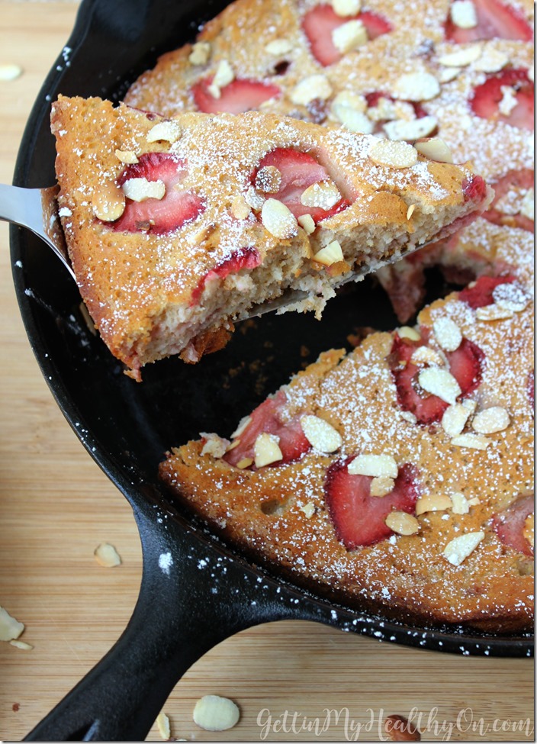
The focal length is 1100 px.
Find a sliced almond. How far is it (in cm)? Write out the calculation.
Location: (410, 128)
Endpoints: (386, 132), (437, 124)
Size in pixels = √((437 - 386)² + (132 - 124)²) = 52 px
Physical size ≈ 1.6 cm
Depth = focal length × physical size / size in pixels = 1100 × 1.6 / 52 = 33.8 cm
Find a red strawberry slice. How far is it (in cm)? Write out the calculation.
Location: (298, 181)
Endpoints: (270, 152), (331, 216)
Size in pixels = √((331 - 270)² + (216 - 152)²) = 88 px
Physical size ≈ 2.3 cm
Depth = focal length × physical size / size in pixels = 1100 × 2.3 / 88 = 28.8 cm
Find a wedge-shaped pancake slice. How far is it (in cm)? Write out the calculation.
Location: (232, 217)
Endpoints: (64, 229), (491, 192)
Size in pixels = √((491 - 64)² + (229 - 192)²) = 429 px
Physical size ≈ 11.3 cm
Depth = focal length × physical size / size in pixels = 1100 × 11.3 / 429 = 29.0 cm
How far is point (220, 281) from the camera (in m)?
0.284
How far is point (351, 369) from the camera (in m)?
0.322
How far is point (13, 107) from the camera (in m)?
0.365
